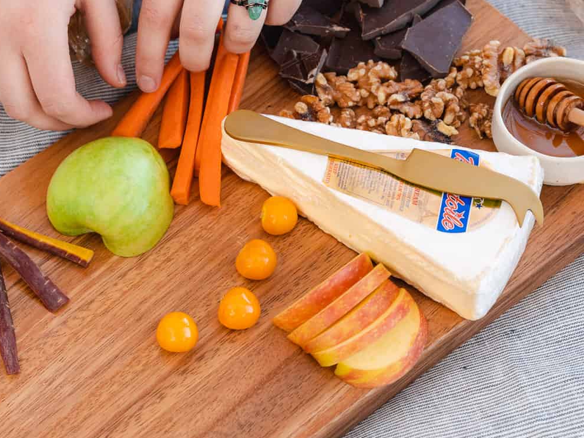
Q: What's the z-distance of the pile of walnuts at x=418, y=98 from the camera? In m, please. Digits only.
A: 0.774
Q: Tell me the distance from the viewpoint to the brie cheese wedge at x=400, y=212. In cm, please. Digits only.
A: 69.6
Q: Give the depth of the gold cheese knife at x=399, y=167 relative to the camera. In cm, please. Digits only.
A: 70.7
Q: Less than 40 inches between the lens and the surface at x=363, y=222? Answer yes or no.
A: Yes
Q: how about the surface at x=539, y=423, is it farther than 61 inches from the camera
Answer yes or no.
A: No
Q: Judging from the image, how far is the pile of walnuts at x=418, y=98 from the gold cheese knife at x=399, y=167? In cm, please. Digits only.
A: 8.3
